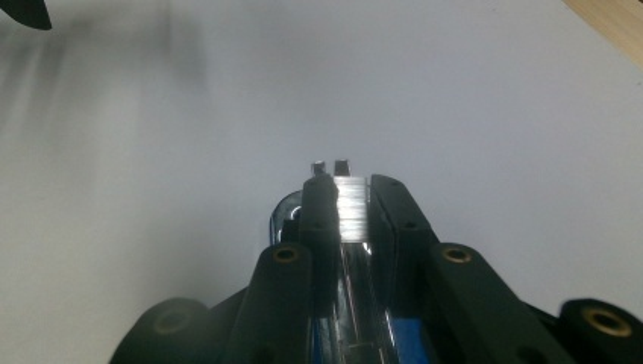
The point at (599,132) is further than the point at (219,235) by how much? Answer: 27 mm.
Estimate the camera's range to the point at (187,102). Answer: 211 mm.
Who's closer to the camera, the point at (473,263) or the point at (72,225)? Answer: The point at (473,263).
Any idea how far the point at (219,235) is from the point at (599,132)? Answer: 213 mm.
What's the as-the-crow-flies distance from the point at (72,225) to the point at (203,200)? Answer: 65 mm.
